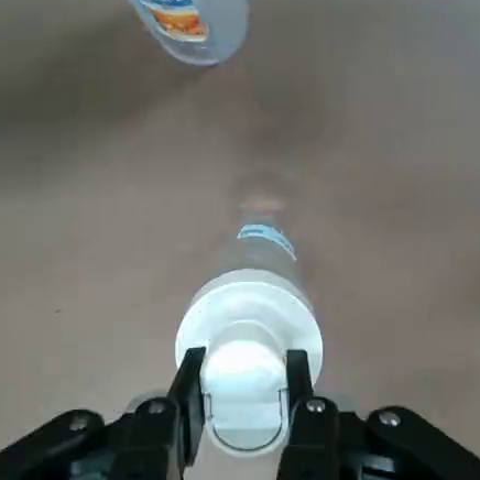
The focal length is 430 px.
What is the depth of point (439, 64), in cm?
41.9
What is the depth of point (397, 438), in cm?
9.4
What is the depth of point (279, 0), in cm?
40.6
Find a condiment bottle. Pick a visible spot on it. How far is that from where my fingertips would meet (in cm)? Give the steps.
Where the fingertips would meet: pixel (250, 367), depth ~ 15.6 cm
Condiment bottle: pixel (250, 309), depth ~ 17.2 cm
Forward = object depth - fingertip depth = 17.2 - 15.6 = 1.6 cm
Right of the fingertips ~ -0.1 cm
Down from the fingertips ~ -1.7 cm
Straight-line distance = sqrt(forward**2 + right**2 + down**2) = sqrt(1.6**2 + (-0.1)**2 + (-1.7)**2) = 2.3 cm
